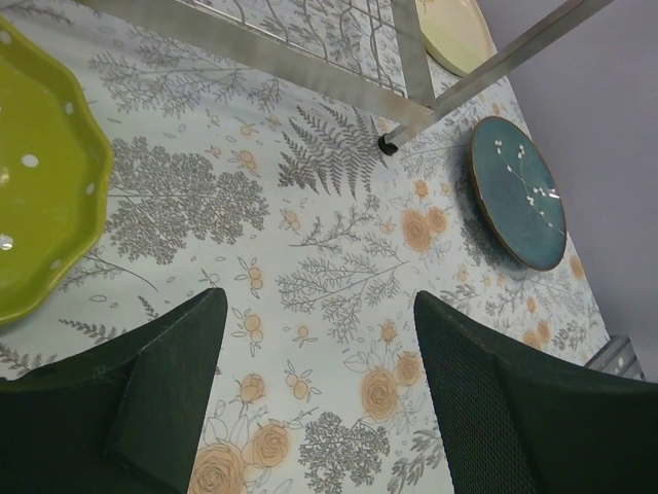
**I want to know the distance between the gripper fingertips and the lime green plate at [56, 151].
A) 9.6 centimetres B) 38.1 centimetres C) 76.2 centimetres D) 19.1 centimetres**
D

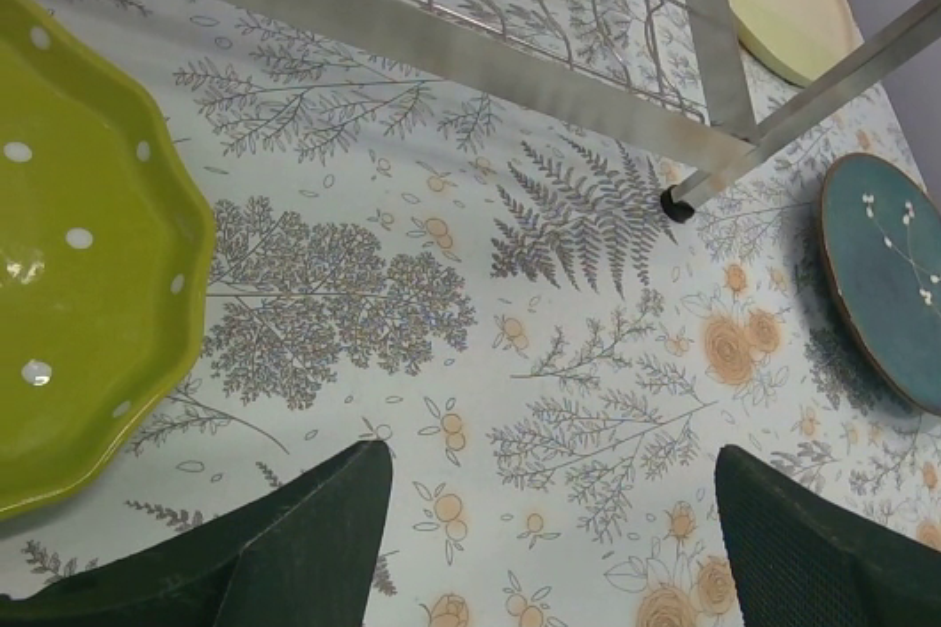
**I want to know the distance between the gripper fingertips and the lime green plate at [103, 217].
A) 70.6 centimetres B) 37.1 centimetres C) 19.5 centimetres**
C

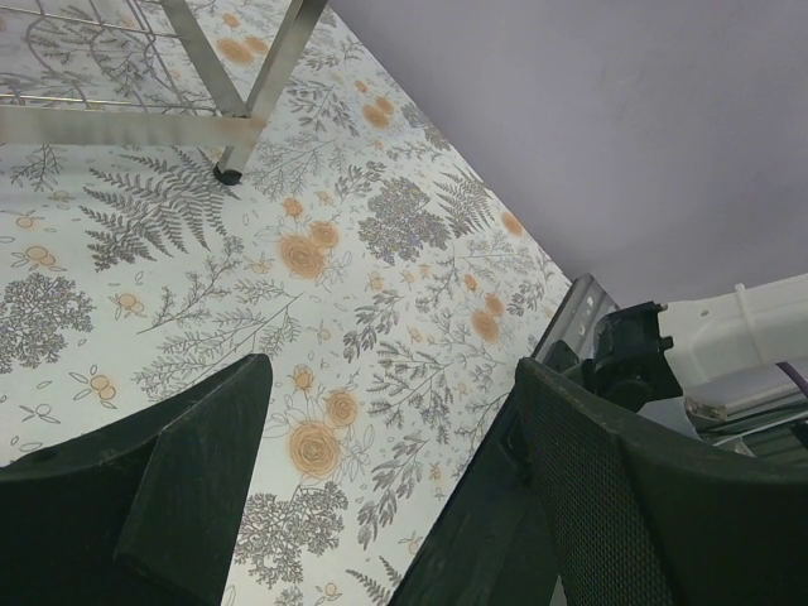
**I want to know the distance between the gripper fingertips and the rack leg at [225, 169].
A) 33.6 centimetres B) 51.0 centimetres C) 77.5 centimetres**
A

